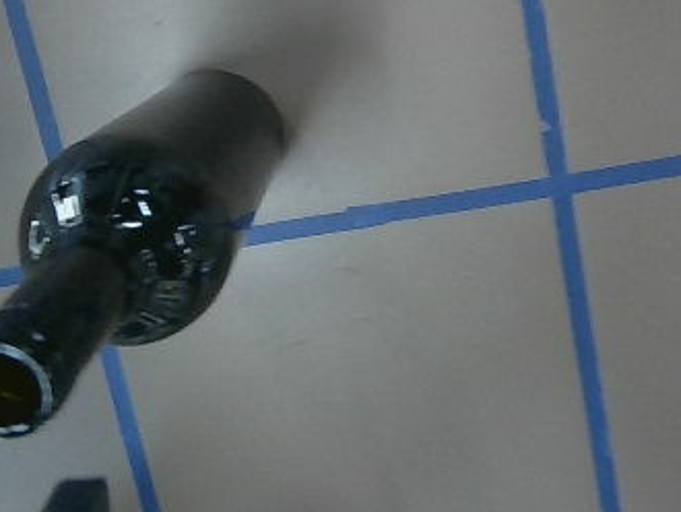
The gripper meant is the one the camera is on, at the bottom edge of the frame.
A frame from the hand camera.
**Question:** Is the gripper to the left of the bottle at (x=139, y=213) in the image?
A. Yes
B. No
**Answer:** B.

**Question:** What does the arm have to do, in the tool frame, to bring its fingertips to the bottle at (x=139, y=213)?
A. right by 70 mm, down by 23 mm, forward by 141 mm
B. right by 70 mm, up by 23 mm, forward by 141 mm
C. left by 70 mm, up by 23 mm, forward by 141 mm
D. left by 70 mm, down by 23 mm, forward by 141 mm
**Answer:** C.

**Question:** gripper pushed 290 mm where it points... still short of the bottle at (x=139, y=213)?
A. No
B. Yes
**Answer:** A.

